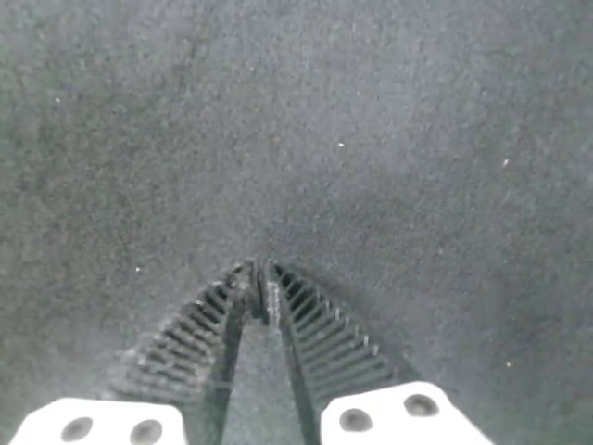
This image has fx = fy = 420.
Question: Estimate how far from the lens the spot at <259, 91> is. Round it.
Answer: 12 cm.

Question: What is the depth value of the spot at <446, 194>? Round it.
Answer: 13 cm.

Question: Distance of the spot at <523, 229> from the lens? Round it.
Answer: 13 cm.

Question: depth check: the spot at <290, 182> vs the spot at <323, 351>, which is farther
Answer: The spot at <290, 182>.

Question: What's the z-distance of the spot at <350, 188> from the camera? Round it.
Answer: 12 cm.

Question: For this image, determine the depth of the spot at <306, 369>. Round it.
Answer: 9 cm.

Question: Kindly provide the distance between the spot at <523, 229> and the spot at <323, 351>. Round it.
Answer: 8 cm.

Question: How much distance lies between the spot at <259, 91> and the spot at <350, 188>, point to point? Round it.
Answer: 4 cm.

